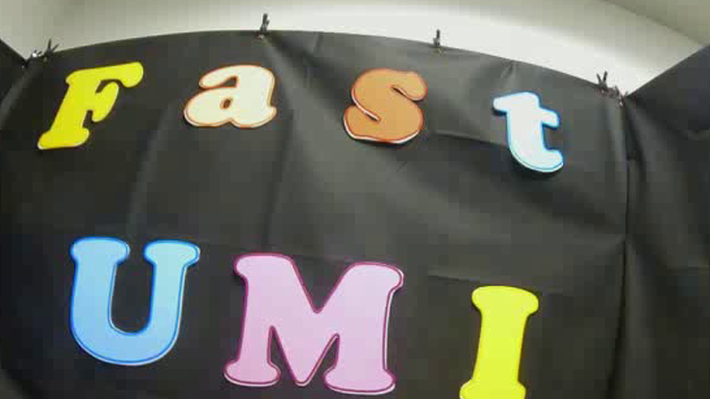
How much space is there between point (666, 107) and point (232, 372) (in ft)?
4.439

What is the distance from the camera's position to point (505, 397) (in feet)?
2.668

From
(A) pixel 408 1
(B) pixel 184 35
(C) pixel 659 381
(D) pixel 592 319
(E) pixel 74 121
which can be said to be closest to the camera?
(C) pixel 659 381

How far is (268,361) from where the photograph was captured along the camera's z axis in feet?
2.634

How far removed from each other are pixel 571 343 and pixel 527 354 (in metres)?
0.129

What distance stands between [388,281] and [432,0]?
3.812 ft

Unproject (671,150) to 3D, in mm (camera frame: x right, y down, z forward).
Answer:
(825, -216, 915)

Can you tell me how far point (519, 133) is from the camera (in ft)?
3.574

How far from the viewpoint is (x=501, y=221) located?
38.80 inches

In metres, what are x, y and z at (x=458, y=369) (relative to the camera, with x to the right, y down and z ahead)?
(0.226, 0.414, 0.831)

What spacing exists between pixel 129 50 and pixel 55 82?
274 millimetres

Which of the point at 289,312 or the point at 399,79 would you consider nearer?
the point at 289,312

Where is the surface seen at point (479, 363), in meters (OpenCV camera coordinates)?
(0.276, 0.403, 0.842)

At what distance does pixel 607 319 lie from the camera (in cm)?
90.3

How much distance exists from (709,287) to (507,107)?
0.742 m

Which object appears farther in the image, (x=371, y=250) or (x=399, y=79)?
(x=399, y=79)

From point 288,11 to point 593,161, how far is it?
1.087 m

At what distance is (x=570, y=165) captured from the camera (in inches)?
41.70

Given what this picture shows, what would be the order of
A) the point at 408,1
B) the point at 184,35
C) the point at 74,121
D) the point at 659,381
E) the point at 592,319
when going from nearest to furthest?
the point at 659,381, the point at 592,319, the point at 74,121, the point at 184,35, the point at 408,1

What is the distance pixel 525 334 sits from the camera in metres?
0.876

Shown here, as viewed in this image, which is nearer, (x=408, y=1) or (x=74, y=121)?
(x=74, y=121)

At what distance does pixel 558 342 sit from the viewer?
87.3 centimetres

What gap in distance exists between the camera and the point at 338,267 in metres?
0.902
